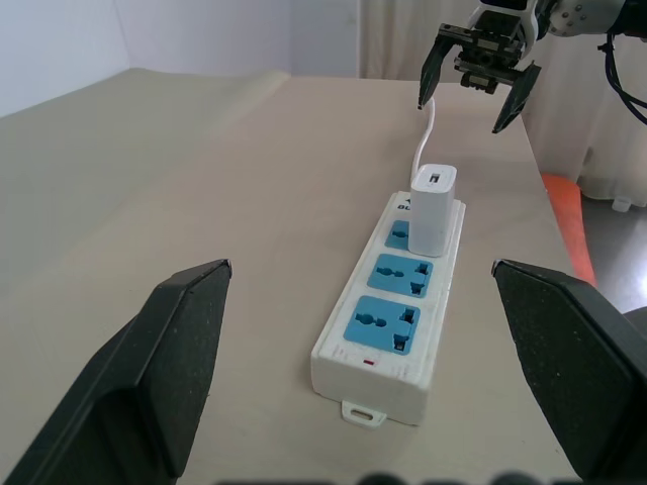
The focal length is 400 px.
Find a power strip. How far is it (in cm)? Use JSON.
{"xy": [376, 348], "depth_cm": 19.5}
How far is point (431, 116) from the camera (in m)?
0.53
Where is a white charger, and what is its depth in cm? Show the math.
Pixel: (435, 181)
Edge pixels: (425, 255), (436, 165)
Apparent size = √((436 − 425)² + (255 − 165)²) = 91 px
Real size ≈ 5.9 cm
Distance from the camera = focal length × real size ÷ apparent size = 400 × 5.9 ÷ 91 = 25.9 cm
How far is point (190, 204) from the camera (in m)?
0.37
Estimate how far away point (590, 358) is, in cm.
6.6
